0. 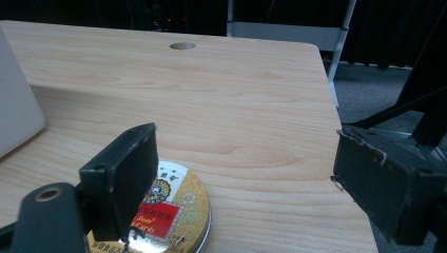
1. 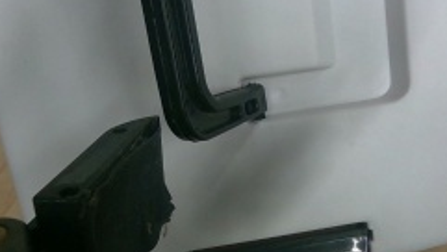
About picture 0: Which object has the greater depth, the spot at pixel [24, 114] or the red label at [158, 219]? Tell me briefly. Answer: The spot at pixel [24, 114] is the more distant one.
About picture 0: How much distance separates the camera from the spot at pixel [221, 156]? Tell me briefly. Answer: That's 18.6 centimeters.
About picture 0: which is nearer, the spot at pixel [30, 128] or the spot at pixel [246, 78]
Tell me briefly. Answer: The spot at pixel [30, 128] is in front.
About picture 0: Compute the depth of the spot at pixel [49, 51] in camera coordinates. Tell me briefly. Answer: Its depth is about 39.7 centimeters.
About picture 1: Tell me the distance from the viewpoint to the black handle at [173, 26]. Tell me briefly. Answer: About 9.8 centimeters from the camera.
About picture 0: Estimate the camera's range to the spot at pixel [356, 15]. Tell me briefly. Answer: Around 180.3 centimeters.
